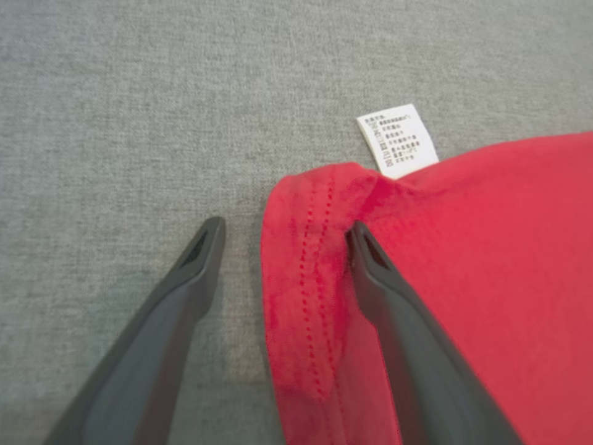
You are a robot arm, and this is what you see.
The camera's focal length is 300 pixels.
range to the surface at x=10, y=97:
8.4 centimeters
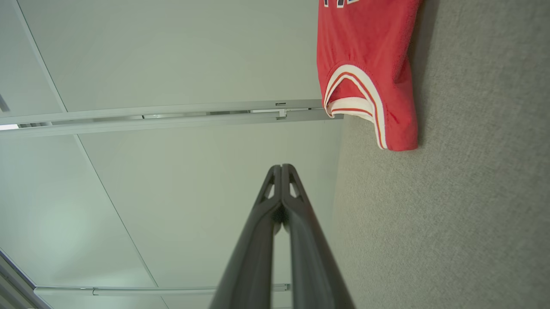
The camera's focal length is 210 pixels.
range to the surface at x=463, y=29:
11.7 centimeters
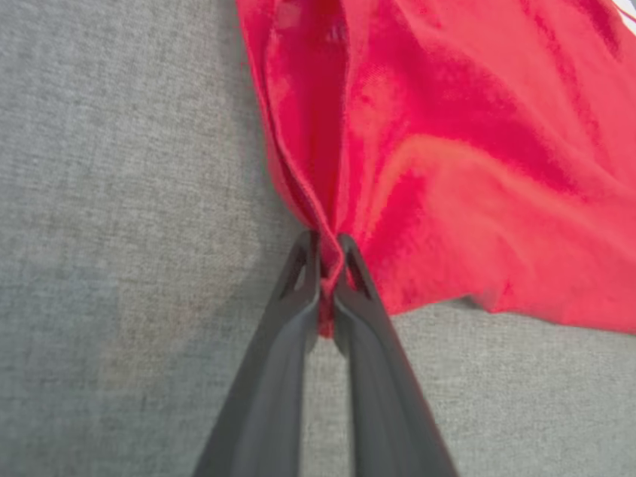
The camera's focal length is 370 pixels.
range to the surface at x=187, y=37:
10.4 centimeters
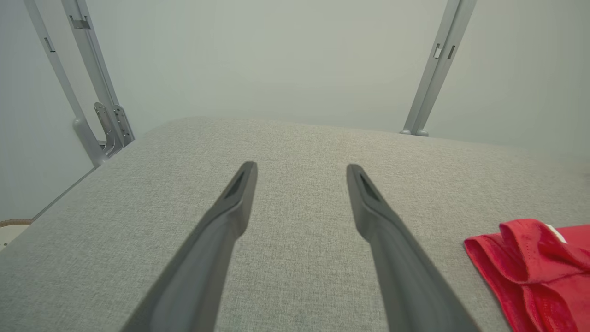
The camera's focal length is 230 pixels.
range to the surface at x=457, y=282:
18.8 centimeters
